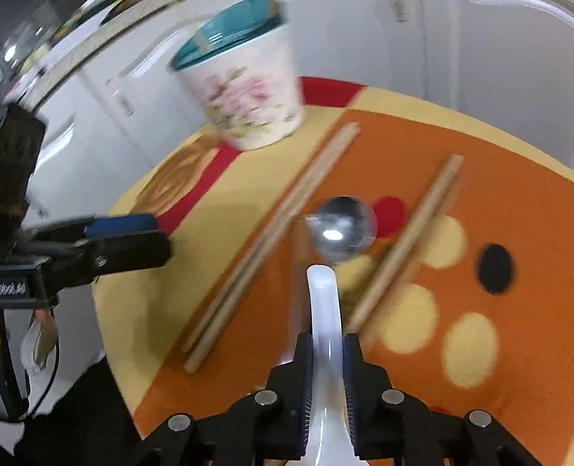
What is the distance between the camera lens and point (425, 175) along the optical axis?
7.59 inches

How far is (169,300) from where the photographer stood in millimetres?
206

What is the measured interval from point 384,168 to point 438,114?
100 millimetres

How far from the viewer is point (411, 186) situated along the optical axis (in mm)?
192

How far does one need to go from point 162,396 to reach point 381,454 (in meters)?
0.163

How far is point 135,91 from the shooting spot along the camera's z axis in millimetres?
520

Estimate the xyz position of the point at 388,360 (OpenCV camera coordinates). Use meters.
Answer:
(0.053, 0.066, 0.130)

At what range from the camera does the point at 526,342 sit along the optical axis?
0.343 feet

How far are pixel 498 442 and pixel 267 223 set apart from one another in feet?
0.645

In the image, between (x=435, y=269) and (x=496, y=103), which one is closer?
(x=435, y=269)

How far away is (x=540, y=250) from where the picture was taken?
0.129 metres

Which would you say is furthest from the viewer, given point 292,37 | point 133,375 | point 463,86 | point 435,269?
point 292,37

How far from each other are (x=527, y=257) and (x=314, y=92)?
0.975 ft

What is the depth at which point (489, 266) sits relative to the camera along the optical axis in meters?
0.138

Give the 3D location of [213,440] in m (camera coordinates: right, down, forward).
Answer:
(-0.023, 0.056, 0.061)

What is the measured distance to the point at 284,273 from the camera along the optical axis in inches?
7.23

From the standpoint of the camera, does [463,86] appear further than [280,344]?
Yes
